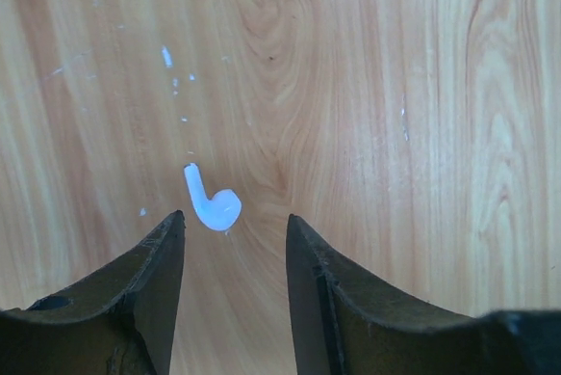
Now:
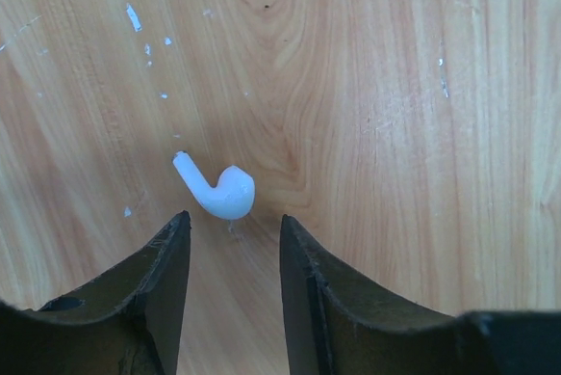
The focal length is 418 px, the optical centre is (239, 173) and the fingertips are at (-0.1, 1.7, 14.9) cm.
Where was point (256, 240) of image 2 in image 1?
[247, 244]
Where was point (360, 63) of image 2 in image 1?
[340, 107]
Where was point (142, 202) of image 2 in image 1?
[156, 205]
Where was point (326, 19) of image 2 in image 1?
[316, 72]
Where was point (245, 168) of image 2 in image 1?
[243, 183]
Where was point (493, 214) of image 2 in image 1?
[440, 236]
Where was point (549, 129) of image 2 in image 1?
[485, 172]
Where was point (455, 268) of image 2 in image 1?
[410, 280]
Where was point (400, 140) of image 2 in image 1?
[369, 170]
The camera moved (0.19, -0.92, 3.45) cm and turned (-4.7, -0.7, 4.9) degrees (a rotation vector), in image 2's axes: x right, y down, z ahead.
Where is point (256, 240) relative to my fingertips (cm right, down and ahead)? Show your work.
Same point in image 1: (247, 244)
Lens distortion: small
Without the rotation = (247, 244) rotated by (4.7, 0.7, -4.9) degrees = (257, 208)
Parallax in y = 208 − 240 = -32 px
Pixels from centre = 208 − 173 = 35 px
Depth = (focal length × move down − pixels from centre × move ahead) ÷ parallax = (418 × (-0.92) − 35 × 3.45) ÷ (-32) = (-384.56 − 120.75) ÷ (-32) = -505.31 ÷ (-32) = 15.8 cm
Right of the camera = (x − centre x) × depth ÷ focal length = (256 − 239) × 15.8 ÷ 418 = 0.6 cm
Down from the camera = (y − centre y) × depth ÷ focal length = (240 − 173) × 15.8 ÷ 418 = 2.5 cm
From the fingertips = (right, down, depth) − fingertips = (0.6, 2.5, 15.8) − (-0.1, 1.7, 14.9) = (0.7, 0.8, 0.9) cm
Would closing now pinch that exact spot? maybe
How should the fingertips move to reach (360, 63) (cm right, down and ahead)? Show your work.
Same point in image 1: (340, 107)
Lens distortion: small
Without the rotation = (340, 107) rotated by (4.7, 0.7, -4.9) degrees = (340, 62)
Parallax in x = 340 − 360 = -20 px
Pixels from centre = 340 − 239 = 101 px
Depth = (focal length × move right − pixels from centre × move ahead) ÷ parallax = (418 × 0.19 − 101 × 3.45) ÷ (-20) = (79.42 − 348.45) ÷ (-20) = -269.03 ÷ (-20) = 13.5 cm
Right of the camera = (x − centre x) × depth ÷ focal length = (360 − 239) × 13.5 ÷ 418 = 3.9 cm
Down from the camera = (y − centre y) × depth ÷ focal length = (63 − 173) × 13.5 ÷ 418 = -3.6 cm
From the fingertips = (right, down, depth) − fingertips = (3.9, -3.6, 13.5) − (-0.1, 1.7, 14.9) = (4.0, -5.3, -1.4) cm
Would closing now pinch that exact spot? no
